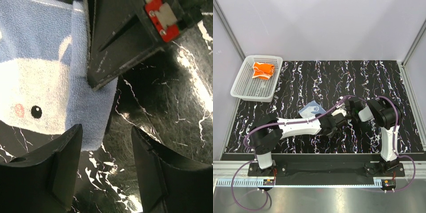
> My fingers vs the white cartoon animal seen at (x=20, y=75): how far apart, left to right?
Left: 8.7cm
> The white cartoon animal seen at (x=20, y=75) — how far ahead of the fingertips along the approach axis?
5.4cm
